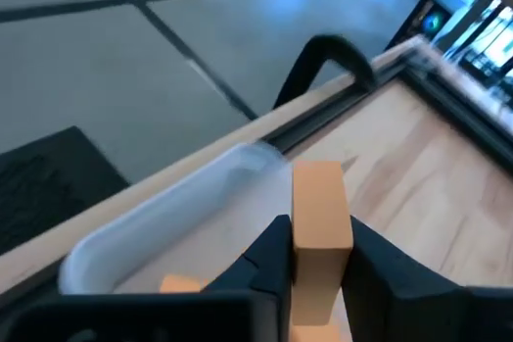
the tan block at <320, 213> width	0.015 meters
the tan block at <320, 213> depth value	0.088 meters
